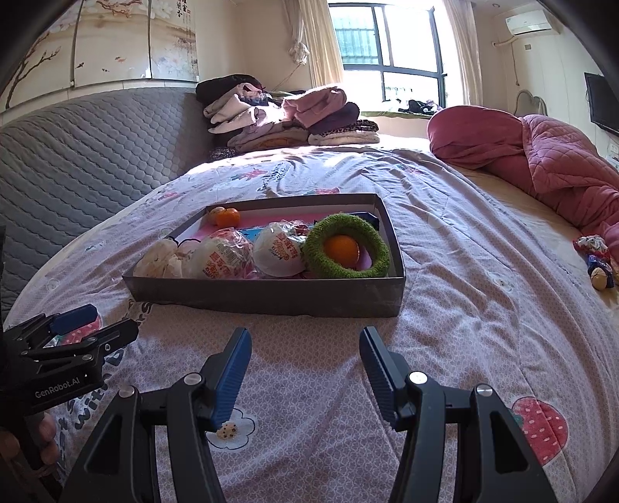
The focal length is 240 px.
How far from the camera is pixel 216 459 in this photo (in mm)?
100

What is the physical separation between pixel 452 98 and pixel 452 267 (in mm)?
3441

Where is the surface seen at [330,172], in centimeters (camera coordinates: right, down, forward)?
(5.9, -24.6, 55.9)

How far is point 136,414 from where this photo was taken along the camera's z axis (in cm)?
5.1

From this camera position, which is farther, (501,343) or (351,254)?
(351,254)

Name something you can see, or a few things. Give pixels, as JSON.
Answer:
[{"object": "green fuzzy ring", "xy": [346, 251]}]

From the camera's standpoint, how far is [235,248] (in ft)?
0.68

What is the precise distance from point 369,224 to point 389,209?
0.573 feet

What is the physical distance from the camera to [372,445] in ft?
0.33

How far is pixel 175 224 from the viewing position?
40.4 cm

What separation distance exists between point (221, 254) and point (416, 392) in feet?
0.60

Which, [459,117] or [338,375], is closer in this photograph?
[338,375]

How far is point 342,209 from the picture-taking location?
1.192ft

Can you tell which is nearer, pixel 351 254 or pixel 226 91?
pixel 351 254

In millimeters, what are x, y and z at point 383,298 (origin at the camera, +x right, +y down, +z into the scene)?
(59, 21, 175)

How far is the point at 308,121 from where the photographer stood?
1.06 meters

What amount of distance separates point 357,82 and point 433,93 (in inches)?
44.24

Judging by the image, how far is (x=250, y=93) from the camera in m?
1.15
